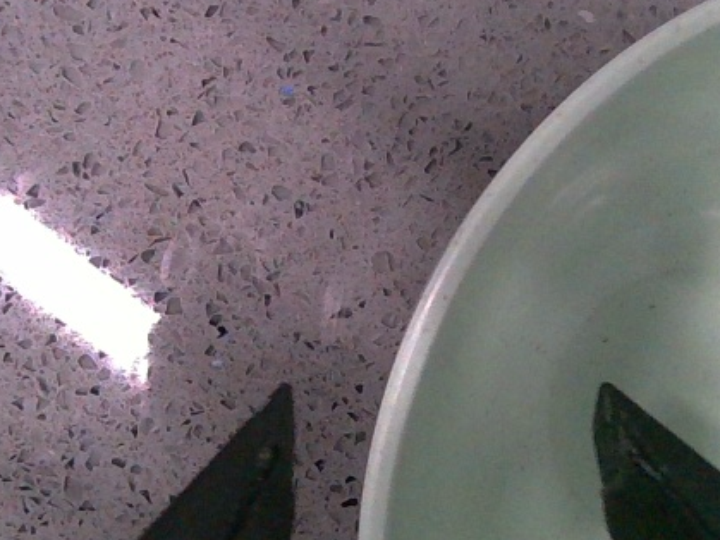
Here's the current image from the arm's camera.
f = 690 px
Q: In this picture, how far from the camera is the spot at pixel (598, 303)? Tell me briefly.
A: 119 mm or so.
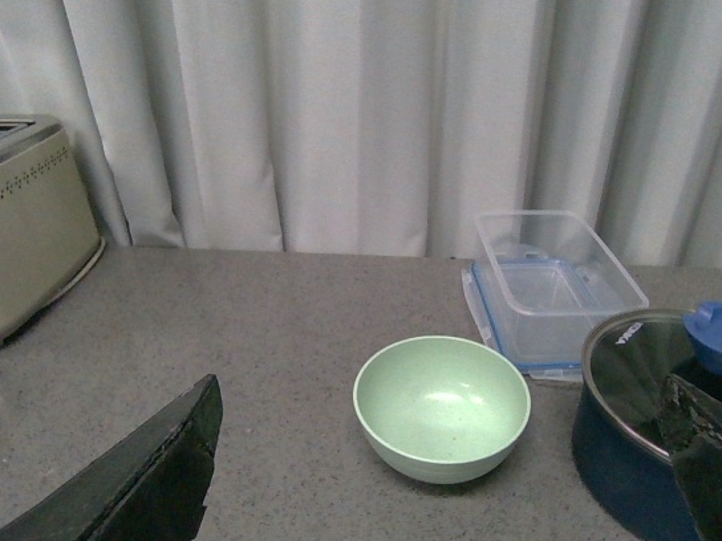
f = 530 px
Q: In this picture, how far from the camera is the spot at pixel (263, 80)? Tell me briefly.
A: 611 mm or so.
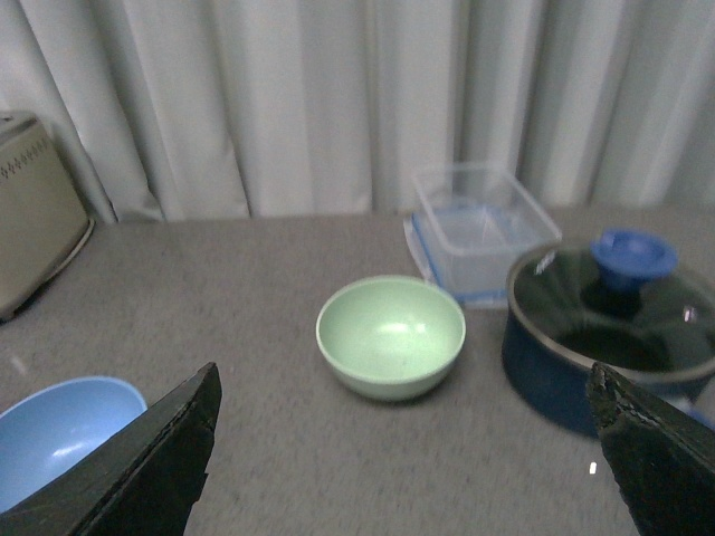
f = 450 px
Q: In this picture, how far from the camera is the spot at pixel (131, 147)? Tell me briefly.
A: 623 mm or so.
